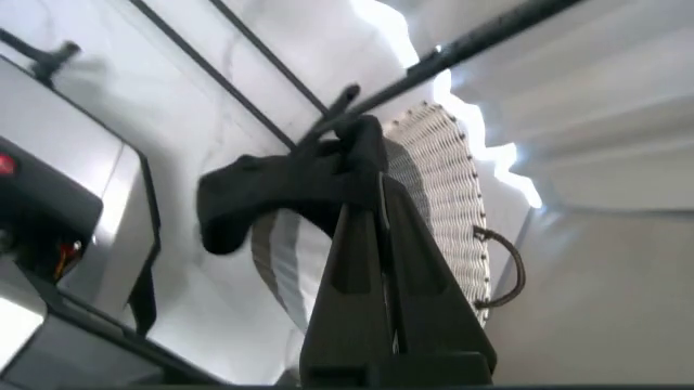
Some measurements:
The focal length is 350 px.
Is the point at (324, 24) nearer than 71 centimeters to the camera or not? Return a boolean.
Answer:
false
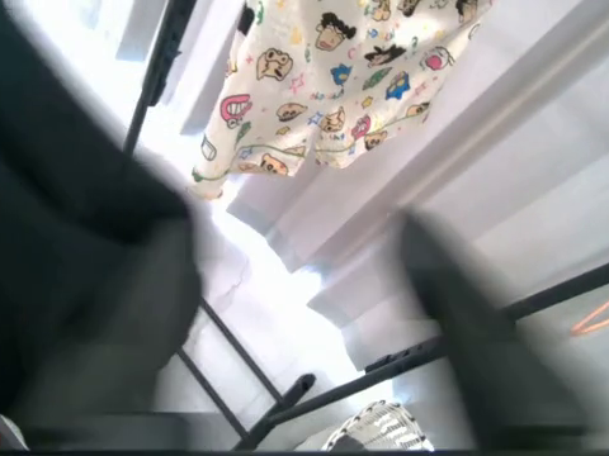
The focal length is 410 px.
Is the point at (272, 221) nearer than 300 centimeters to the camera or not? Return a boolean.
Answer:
true
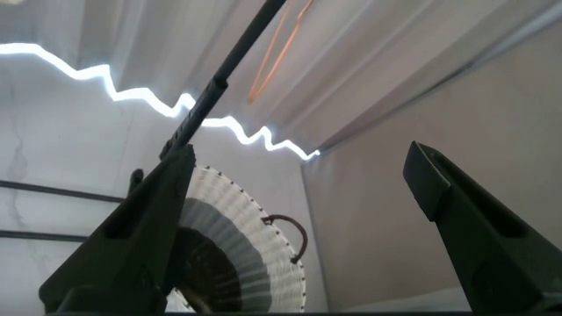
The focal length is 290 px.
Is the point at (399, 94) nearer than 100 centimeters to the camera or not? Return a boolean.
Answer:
false
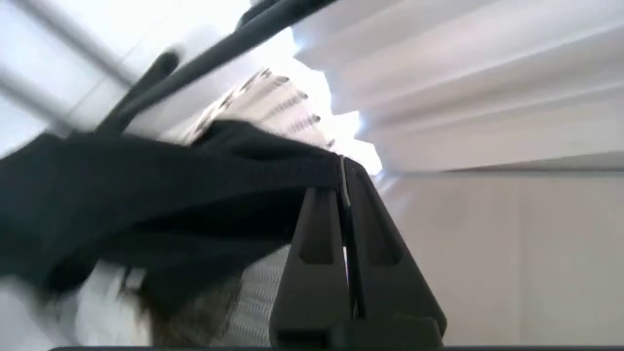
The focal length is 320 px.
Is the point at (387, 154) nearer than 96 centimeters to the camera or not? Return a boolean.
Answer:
false
